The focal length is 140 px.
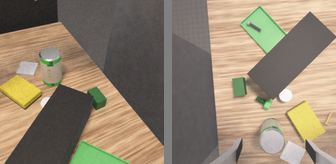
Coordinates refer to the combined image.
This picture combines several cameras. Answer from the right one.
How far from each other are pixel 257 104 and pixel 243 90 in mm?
74

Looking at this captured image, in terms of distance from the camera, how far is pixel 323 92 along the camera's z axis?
45.2 cm

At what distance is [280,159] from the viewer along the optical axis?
46.1 cm

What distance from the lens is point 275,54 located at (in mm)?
385

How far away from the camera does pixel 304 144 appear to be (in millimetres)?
454

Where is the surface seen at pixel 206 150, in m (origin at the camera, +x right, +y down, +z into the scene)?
(-0.367, 0.535, 1.123)

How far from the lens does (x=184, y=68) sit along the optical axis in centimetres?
94.3

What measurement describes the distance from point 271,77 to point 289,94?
9.5 centimetres

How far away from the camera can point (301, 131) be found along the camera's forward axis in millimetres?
431

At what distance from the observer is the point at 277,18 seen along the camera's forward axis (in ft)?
1.56

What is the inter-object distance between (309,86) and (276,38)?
0.648 ft

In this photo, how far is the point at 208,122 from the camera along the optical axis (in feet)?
3.95

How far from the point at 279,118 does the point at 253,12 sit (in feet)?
1.22

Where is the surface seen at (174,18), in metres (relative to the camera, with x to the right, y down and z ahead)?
(-0.798, -0.646, 1.492)
